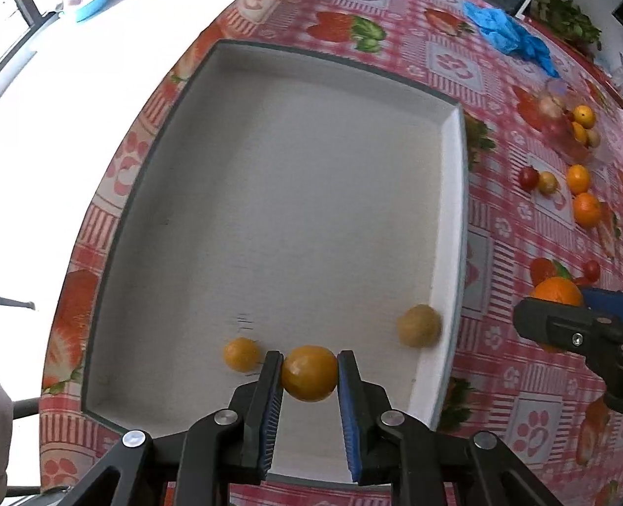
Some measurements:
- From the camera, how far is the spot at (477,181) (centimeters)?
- approx. 23.5 cm
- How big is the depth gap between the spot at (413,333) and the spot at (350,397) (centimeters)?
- approx. 8.8 cm
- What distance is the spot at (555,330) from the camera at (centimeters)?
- approx. 9.2 cm
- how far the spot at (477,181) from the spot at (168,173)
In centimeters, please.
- approx. 24.8 cm
